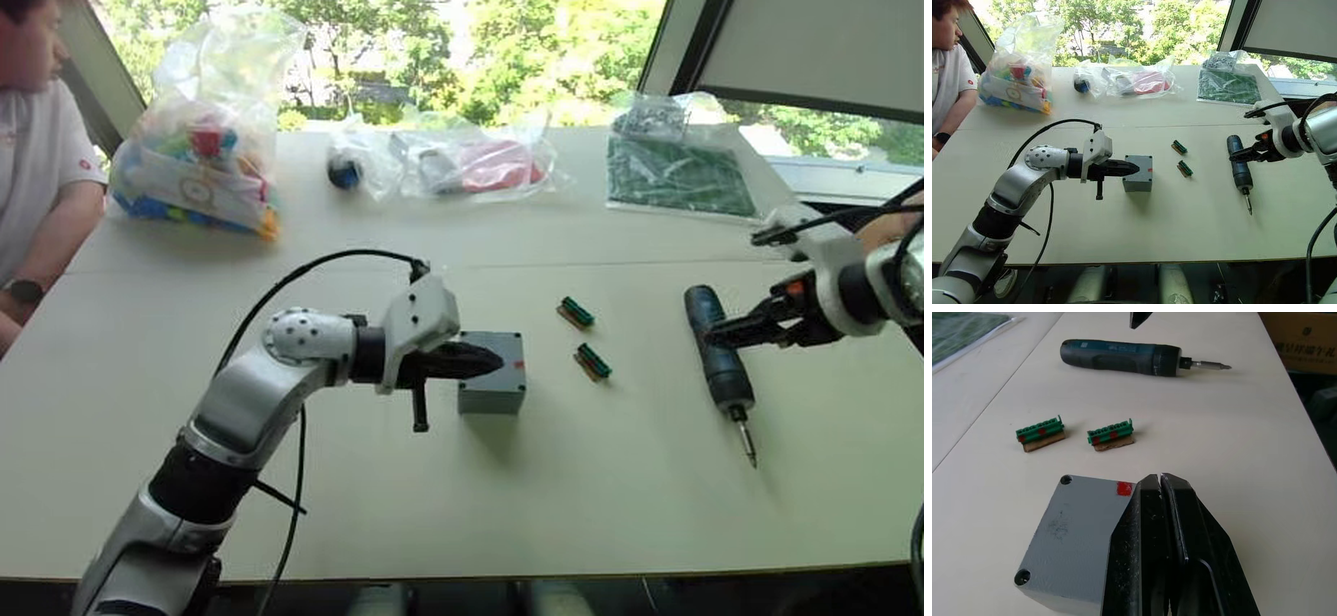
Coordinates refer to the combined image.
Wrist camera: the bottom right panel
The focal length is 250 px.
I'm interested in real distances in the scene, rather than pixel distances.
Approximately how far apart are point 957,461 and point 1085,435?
12.6 cm

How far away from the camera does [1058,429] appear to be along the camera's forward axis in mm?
253

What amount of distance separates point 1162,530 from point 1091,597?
0.244 feet

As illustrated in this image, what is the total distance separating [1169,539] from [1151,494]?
0.02 meters

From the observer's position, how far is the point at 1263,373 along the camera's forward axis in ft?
1.10

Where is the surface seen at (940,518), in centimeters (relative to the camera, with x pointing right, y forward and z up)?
(-15.8, 19.8, -4.3)

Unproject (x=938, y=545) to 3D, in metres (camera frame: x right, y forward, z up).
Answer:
(-0.148, 0.183, -0.060)

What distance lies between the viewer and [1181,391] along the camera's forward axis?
12.21 inches

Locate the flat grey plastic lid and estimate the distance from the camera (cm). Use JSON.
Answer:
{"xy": [1081, 530], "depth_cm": 13.7}

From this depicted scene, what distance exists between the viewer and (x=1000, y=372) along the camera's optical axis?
0.35m

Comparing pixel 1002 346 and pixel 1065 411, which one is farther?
pixel 1002 346

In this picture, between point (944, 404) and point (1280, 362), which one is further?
point (1280, 362)

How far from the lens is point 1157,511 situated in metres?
0.07

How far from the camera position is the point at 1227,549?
0.202ft

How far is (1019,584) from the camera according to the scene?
4.81 inches

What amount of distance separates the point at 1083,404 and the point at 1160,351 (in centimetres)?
11.6

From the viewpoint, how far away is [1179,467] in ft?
0.76

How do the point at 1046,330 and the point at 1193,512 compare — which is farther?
the point at 1046,330
